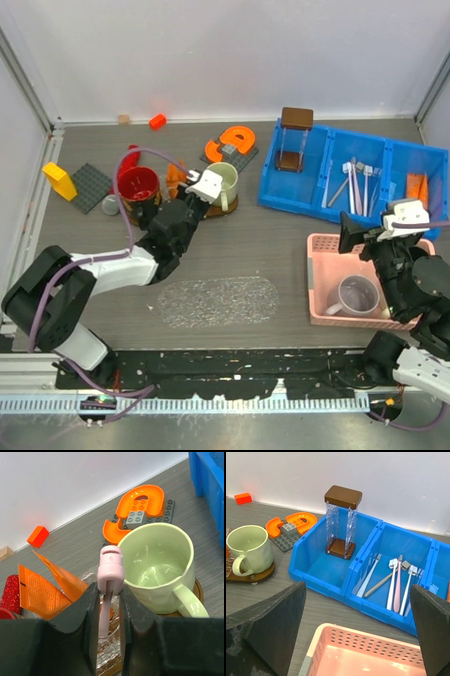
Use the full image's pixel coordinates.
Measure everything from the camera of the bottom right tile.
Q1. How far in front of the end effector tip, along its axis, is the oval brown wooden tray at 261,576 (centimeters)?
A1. ~20.8 cm.

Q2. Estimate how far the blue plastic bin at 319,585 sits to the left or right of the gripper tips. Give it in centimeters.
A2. Left 9.1 cm.

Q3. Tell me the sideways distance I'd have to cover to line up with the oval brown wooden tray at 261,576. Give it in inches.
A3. Left 9.4 in.

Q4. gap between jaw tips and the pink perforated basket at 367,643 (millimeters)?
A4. ~275 mm.

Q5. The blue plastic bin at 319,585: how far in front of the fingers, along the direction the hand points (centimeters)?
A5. ~17.8 cm.

